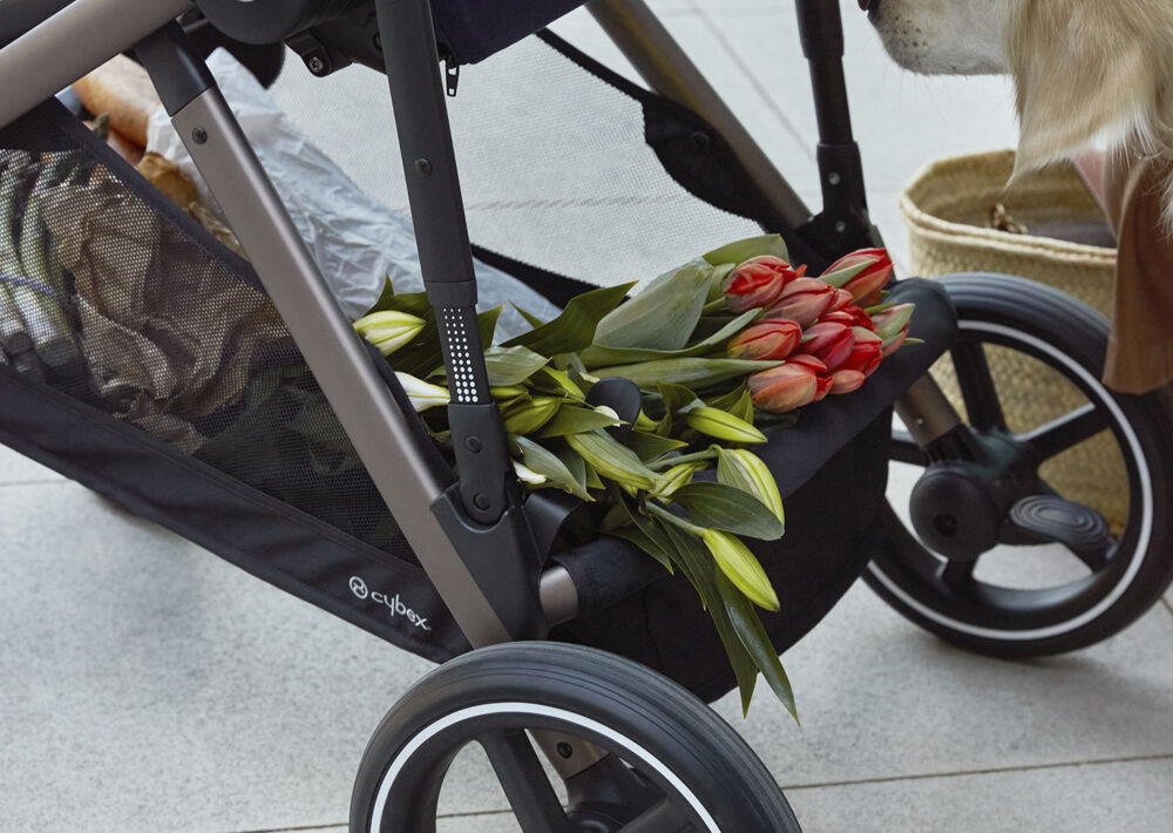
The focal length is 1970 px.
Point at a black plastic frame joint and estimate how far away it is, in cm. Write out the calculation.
Location: (499, 562)
Opposite edges: (451, 486), (544, 637)
Size in pixels = sqrt((544 - 451)^2 + (637 - 486)^2) = 177 px
Actual size: about 11.3 cm
Distance from the camera = focal length * actual size / size in pixels = 1970 * 11.3 / 177 = 125.8 cm
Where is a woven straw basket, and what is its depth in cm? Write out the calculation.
Location: (1044, 259)
Opposite edges: (970, 157), (1114, 527)
Size in pixels = sqrt((1114 - 970)^2 + (527 - 157)^2) = 397 px
Actual size: about 37.1 cm
Distance from the camera = focal length * actual size / size in pixels = 1970 * 37.1 / 397 = 184.1 cm
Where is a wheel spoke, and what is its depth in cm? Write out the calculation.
Location: (977, 385)
Opposite edges: (962, 339), (990, 428)
Size in pixels = sqrt((990 - 962)^2 + (428 - 339)^2) = 93 px
Actual size: about 7.7 cm
Distance from the camera = focal length * actual size / size in pixels = 1970 * 7.7 / 93 = 163.1 cm
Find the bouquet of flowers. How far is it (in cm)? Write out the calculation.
Location: (684, 414)
Opposite edges: (407, 391), (858, 386)
Size in pixels = sqrt((858 - 407)^2 + (391 - 386)^2) = 451 px
Actual size: about 31.0 cm
Distance from the camera = focal length * actual size / size in pixels = 1970 * 31.0 / 451 = 135.4 cm
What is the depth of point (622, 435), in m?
1.321
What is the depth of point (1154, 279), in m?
1.468
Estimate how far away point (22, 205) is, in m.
1.301
